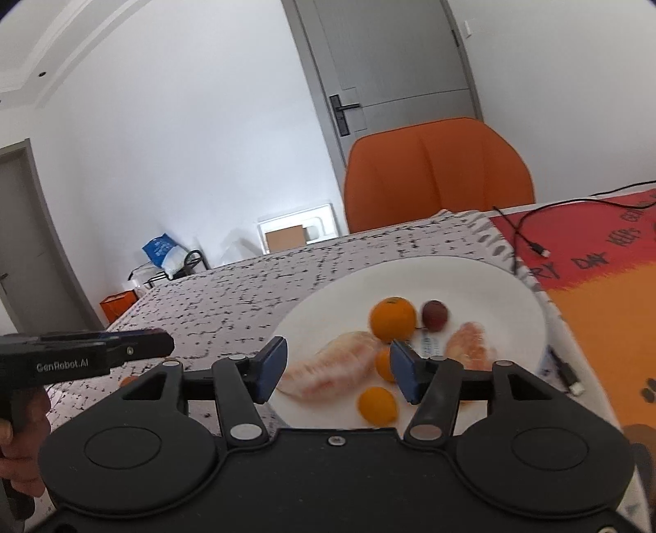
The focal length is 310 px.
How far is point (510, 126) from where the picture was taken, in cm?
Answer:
111.3 cm
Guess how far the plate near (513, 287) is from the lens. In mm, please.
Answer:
206 mm
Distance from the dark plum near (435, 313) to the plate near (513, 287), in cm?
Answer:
6.6 cm
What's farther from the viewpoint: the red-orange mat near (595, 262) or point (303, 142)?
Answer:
point (303, 142)
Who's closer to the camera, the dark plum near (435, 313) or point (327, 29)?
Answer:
the dark plum near (435, 313)
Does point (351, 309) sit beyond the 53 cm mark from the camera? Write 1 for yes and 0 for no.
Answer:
0
